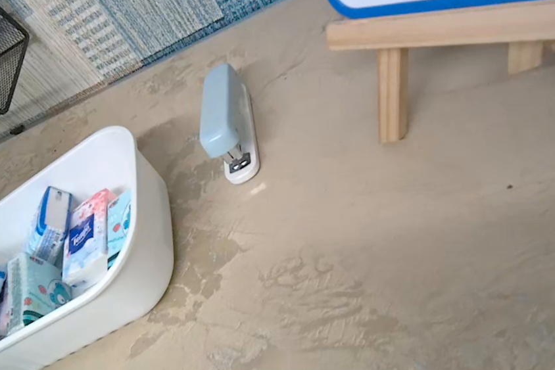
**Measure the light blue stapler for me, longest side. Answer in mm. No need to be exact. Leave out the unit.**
100

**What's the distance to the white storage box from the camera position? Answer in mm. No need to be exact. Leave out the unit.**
332

